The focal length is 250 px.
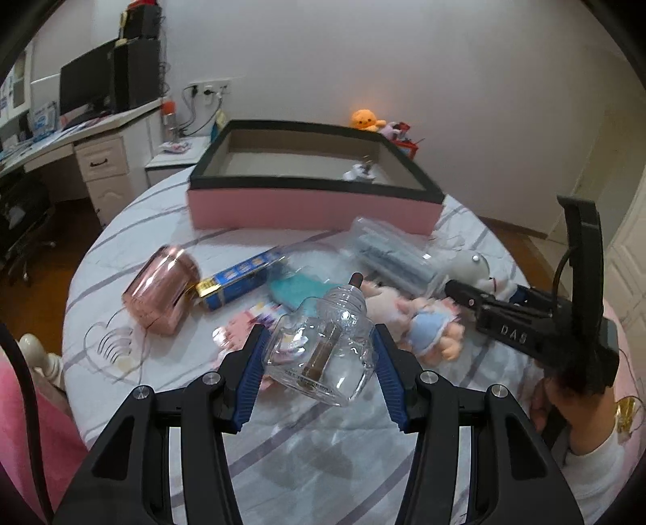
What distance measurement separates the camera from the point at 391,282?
200 millimetres

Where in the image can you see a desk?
(81, 133)

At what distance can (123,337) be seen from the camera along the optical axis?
0.447ft

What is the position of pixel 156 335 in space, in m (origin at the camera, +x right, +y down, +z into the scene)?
(-0.114, 0.049, 0.145)

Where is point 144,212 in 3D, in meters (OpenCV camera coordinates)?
(-0.202, -0.063, 0.235)

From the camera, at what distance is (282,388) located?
0.14 meters

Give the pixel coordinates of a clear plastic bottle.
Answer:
(323, 343)

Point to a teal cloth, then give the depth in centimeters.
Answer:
(295, 291), 17.6 centimeters

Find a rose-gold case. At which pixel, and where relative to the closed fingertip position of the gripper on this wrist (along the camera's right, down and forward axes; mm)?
(162, 291), offset (-98, -19, 4)

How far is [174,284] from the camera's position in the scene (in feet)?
0.47

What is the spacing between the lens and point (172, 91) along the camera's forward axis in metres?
0.94

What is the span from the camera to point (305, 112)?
3.833 ft

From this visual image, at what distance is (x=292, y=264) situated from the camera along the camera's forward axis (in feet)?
0.70

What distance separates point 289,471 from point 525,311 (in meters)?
0.18

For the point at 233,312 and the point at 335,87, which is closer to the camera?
the point at 233,312

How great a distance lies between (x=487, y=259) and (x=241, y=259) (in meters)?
0.29

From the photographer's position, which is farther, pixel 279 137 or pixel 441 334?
pixel 279 137

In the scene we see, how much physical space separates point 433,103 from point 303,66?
78.6 centimetres

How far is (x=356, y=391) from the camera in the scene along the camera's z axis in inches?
3.80

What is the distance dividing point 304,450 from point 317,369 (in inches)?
2.55

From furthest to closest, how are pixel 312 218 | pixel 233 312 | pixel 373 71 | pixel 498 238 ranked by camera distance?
pixel 498 238 → pixel 373 71 → pixel 312 218 → pixel 233 312
